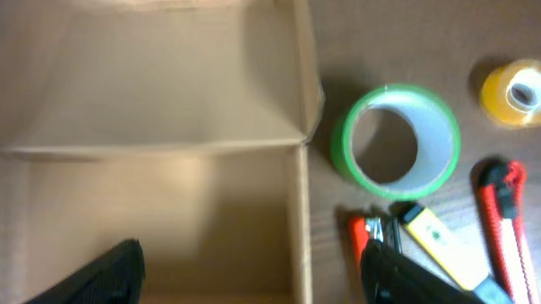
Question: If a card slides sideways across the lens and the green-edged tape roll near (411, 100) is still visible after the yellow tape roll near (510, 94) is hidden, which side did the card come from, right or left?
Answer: right

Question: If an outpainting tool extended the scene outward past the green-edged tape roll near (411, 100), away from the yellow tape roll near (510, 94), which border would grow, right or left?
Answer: left

